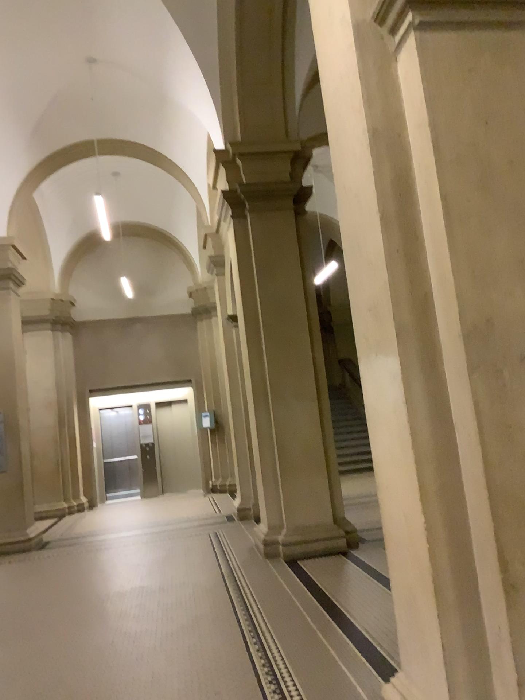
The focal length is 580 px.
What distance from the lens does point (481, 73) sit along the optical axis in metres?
2.41

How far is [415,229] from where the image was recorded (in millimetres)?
2461

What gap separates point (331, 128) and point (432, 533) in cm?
189

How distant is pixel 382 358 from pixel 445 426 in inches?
15.3

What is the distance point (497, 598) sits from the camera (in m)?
2.15

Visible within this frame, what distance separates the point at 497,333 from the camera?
85.9 inches

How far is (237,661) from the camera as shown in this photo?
12.2 ft

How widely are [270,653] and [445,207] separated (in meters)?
2.98

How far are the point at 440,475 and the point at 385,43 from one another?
1842 mm

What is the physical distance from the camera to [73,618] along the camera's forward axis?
4645 millimetres

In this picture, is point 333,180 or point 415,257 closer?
point 415,257

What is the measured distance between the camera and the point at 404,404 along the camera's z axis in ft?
8.00

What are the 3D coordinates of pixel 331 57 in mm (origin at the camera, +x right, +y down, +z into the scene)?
(327, -1338, 2732)

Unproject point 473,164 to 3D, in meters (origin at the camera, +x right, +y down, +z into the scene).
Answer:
(0.85, -0.72, 2.34)

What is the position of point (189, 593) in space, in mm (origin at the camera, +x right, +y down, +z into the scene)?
(-615, 2125, 4930)

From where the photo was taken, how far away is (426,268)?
2.43 m

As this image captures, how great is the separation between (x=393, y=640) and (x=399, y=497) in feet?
4.38

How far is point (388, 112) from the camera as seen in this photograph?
2.52 metres

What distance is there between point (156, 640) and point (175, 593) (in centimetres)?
82
